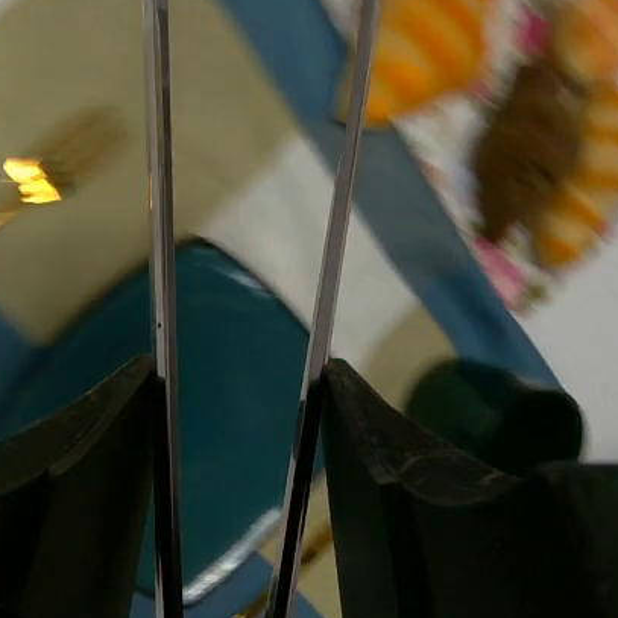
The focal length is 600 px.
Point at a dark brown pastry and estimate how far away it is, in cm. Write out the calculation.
Pixel: (527, 149)
Edges: (481, 231), (568, 81)
Size in the image = sqrt((568 - 481)**2 + (231 - 81)**2) = 173 px
True size ~ 11.4 cm
Depth = focal length * true size / size in the image = 600 * 11.4 / 173 = 39.5 cm
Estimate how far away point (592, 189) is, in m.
0.408
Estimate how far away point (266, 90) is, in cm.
34.4
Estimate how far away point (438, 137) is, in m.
0.396
